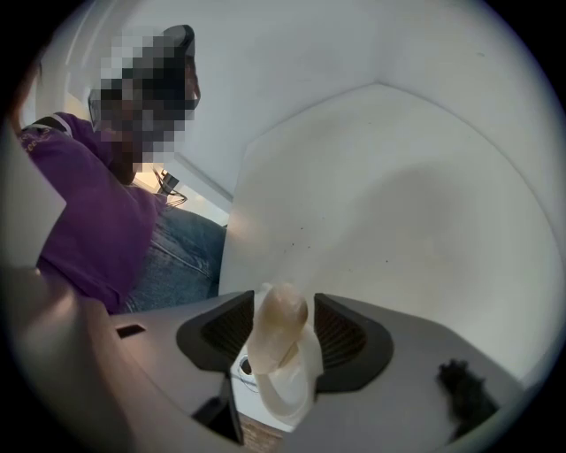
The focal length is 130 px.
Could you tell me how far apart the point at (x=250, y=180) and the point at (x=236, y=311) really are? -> 31.3 centimeters
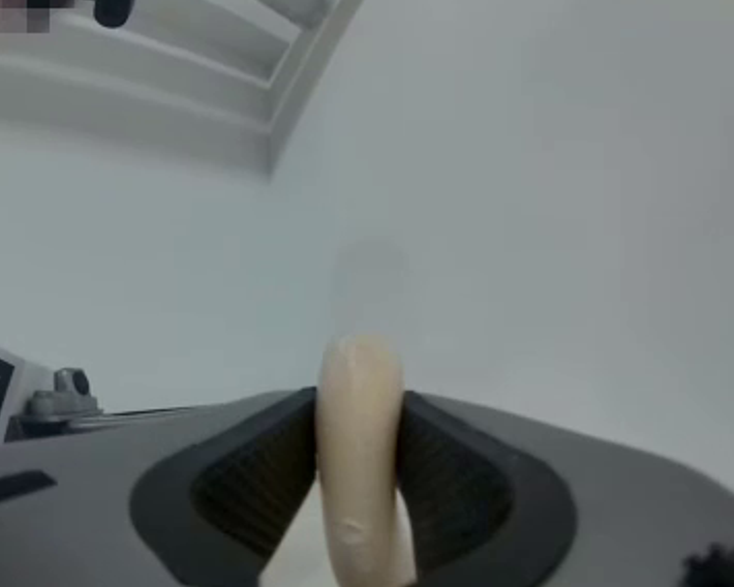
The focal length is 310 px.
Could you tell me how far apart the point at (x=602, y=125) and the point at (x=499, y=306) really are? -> 29.4 centimeters
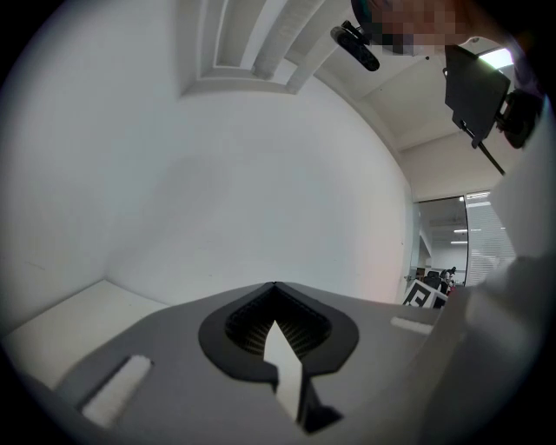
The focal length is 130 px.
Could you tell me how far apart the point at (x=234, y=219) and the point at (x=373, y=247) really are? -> 97.3 centimeters
